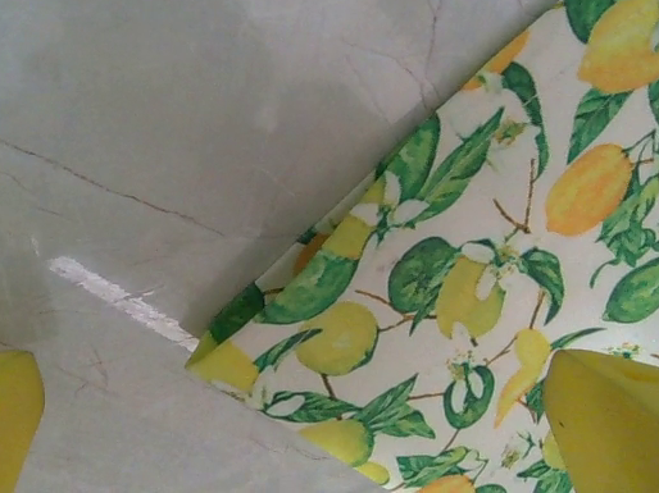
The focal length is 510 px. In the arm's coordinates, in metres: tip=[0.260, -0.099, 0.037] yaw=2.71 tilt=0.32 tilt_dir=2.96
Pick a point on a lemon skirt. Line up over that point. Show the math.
Lemon skirt: pixel (501, 263)
Where the gripper would land: (274, 336)
Error right in the picture ≈ 0.059 m
Error up in the picture ≈ 0.004 m
Picture right, in the arm's axes = (cos(yaw), sin(yaw)) = (cos(2.71), sin(2.71)) = (-0.908, 0.418)
Picture up, in the arm's axes = (-sin(yaw), cos(yaw)) = (-0.418, -0.908)
Move = error right · picture right + error up · picture up = 0.059 · (-0.908, 0.418) + 0.004 · (-0.418, -0.908) = (-0.055, 0.021) m
Goal = tip + move = (0.260, -0.099) + (-0.055, 0.021) = (0.205, -0.078) m
Length of the move = √((-0.055)² + 0.021²) = 0.059 m
Lined up before moving (within 0.02 m)? 0.059 ≥ 0.02, so no
